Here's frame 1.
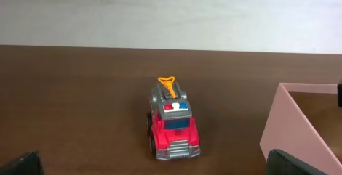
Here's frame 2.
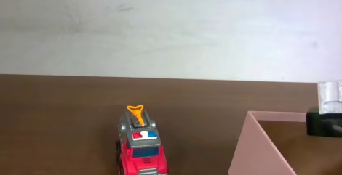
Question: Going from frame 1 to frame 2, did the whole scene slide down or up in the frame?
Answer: down

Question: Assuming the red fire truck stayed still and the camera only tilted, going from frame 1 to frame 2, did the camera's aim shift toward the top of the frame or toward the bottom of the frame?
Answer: toward the top of the frame

